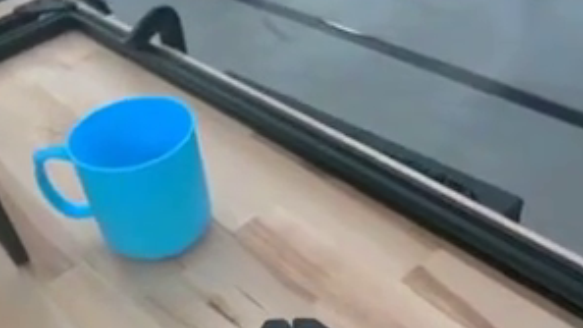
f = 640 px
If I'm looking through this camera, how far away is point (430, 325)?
Roughly 384 mm.
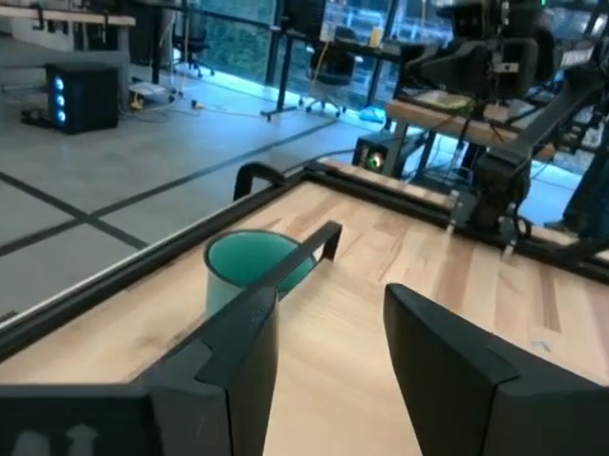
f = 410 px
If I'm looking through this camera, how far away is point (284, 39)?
Roughly 5088 mm.
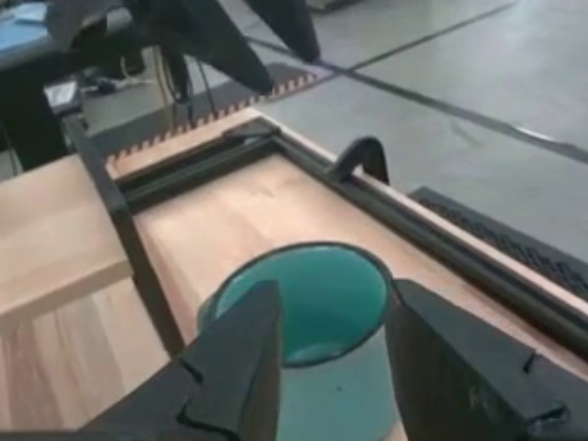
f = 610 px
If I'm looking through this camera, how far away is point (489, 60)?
Roughly 3073 mm.
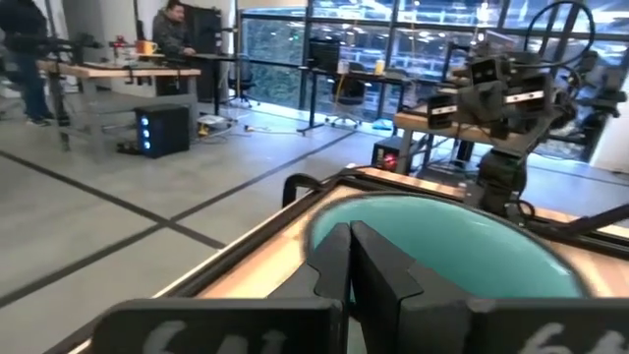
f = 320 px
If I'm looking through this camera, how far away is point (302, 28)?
Roughly 4990 mm.
